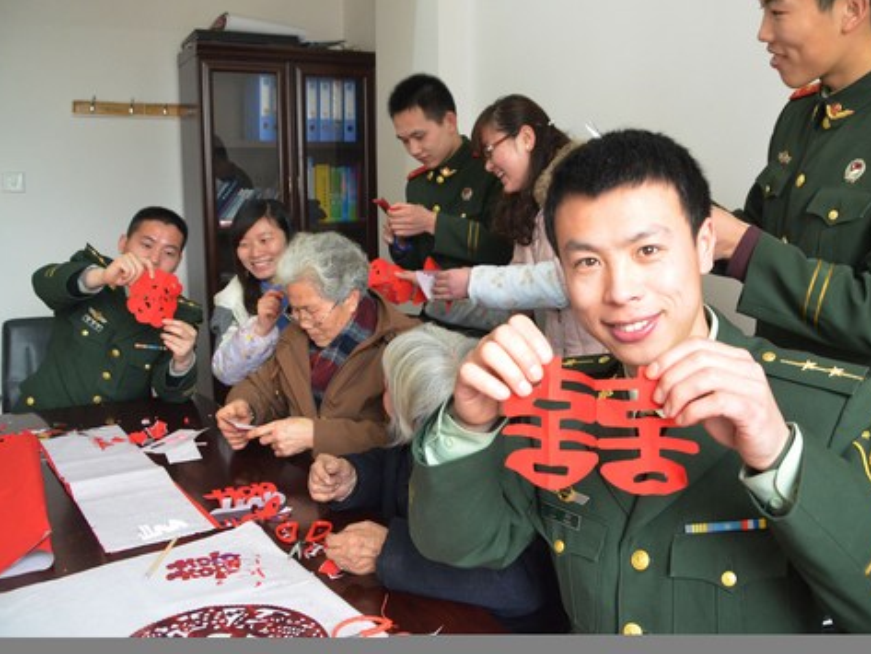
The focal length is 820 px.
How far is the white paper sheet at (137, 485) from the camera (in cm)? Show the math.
Endpoints: (40, 441), (215, 527)
Actual span ~ 44.0 cm
Apparent span = sqrt((215 - 40)**2 + (527 - 441)**2) = 195 px
Distance = focal length * actual span / apparent span = 820 * 44.0 / 195 = 185.0 cm
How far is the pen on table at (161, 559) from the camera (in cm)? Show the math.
Endpoints: (175, 538), (146, 577)
Actual span ~ 9.0 cm
Apparent span = sqrt((175 - 146)**2 + (577 - 538)**2) = 49 px
Distance = focal length * actual span / apparent span = 820 * 9.0 / 49 = 150.6 cm
